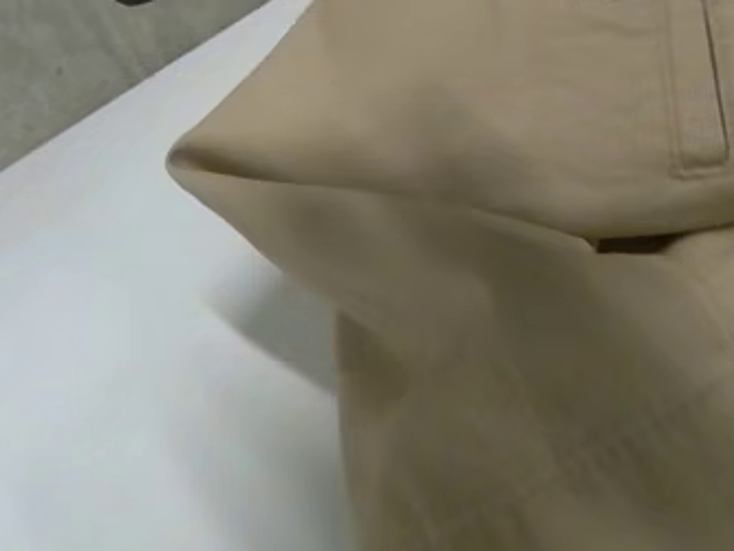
sensor-to-pixel x=120, y=78 distance: 65 cm.
extra depth of pixel x=5, y=184 over pixel x=60, y=483: 28 cm.
pixel x=162, y=474 observed depth: 27 cm.
